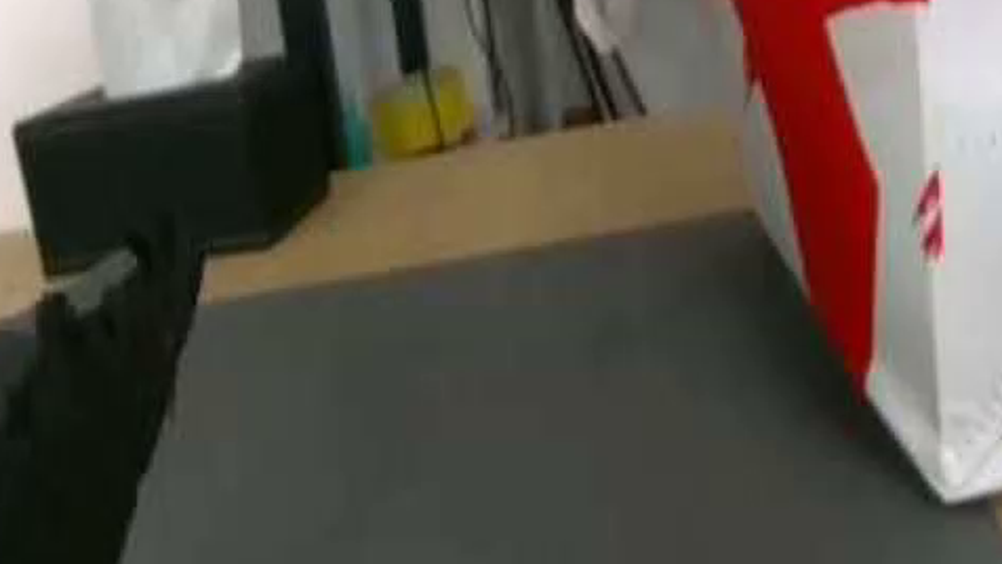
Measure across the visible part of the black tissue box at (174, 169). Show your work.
Real span ≈ 23.4 cm
Opposite edges: (28, 198), (329, 140)
Span in pixels = sqrt((329 - 28)^2 + (198 - 140)^2) = 307 px
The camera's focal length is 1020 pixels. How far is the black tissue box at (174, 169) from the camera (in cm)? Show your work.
Depth = focal length * real span / span in pixels = 1020 * 23.4 / 307 = 77.7 cm
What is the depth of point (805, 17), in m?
0.364
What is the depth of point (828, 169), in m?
0.371
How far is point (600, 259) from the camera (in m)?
0.625
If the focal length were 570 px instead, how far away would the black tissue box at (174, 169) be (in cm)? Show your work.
Depth = focal length * real span / span in pixels = 570 * 23.4 / 307 = 43.4 cm
